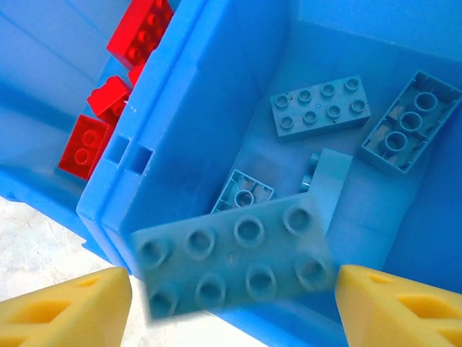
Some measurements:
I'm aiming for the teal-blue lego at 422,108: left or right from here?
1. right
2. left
1
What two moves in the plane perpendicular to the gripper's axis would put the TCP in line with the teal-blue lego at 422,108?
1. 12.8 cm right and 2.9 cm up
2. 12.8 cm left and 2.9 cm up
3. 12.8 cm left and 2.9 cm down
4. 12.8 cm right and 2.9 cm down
1
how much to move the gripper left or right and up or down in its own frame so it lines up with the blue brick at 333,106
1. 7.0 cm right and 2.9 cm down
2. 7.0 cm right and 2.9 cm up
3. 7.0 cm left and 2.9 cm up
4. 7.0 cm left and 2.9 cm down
2
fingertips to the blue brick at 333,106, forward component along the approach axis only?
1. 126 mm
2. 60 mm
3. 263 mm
1
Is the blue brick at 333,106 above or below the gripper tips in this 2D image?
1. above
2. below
1
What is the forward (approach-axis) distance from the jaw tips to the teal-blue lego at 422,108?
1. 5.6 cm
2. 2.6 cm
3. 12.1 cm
3
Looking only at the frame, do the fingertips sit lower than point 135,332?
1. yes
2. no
2
